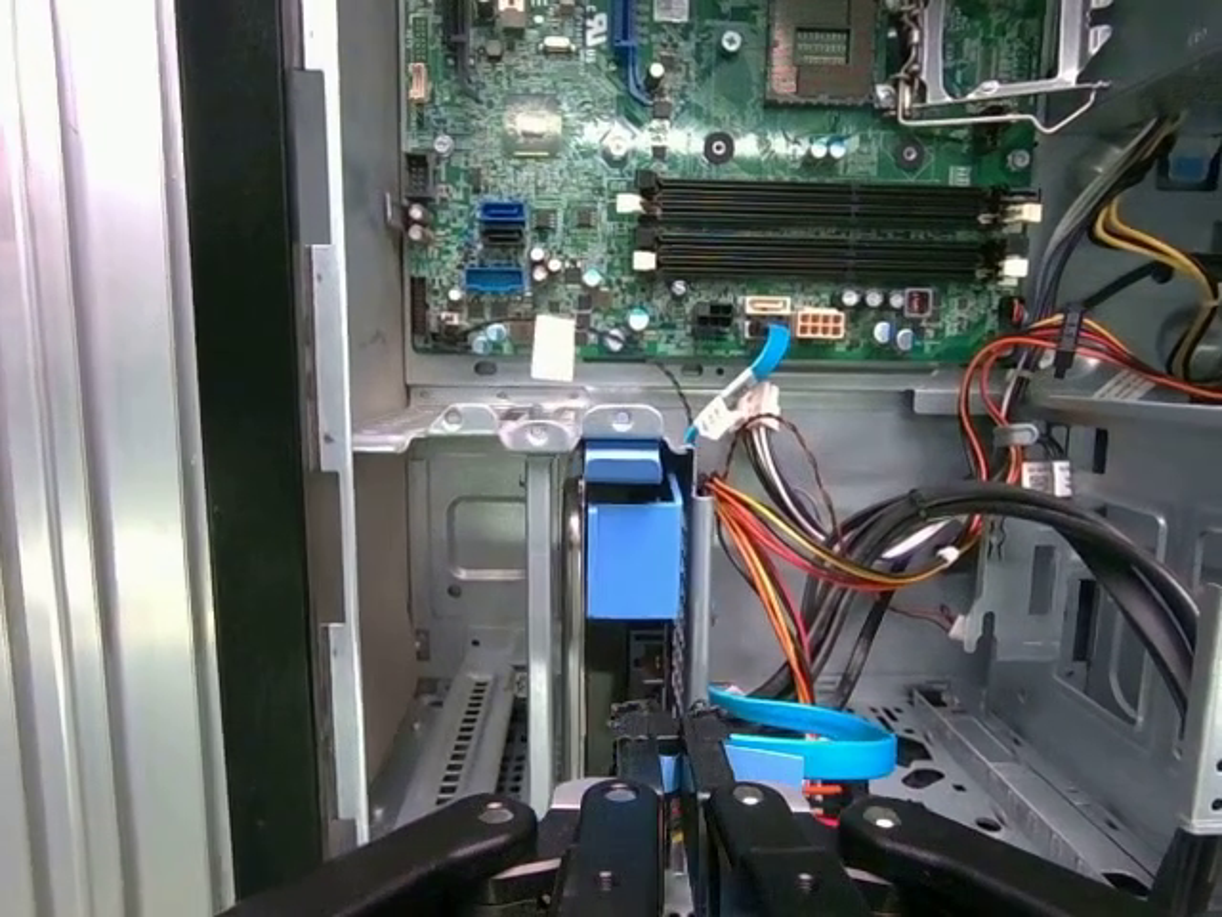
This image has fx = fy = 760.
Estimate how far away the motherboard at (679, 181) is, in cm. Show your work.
True size ≈ 24.1 cm
Edge pixels: (403, 181), (1028, 181)
Size in the image = 1028 - 403 = 625 px
Depth = focal length * true size / size in the image = 760 * 24.1 / 625 = 29.3 cm
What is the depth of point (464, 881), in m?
0.098
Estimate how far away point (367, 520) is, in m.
0.249
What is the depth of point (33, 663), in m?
0.324
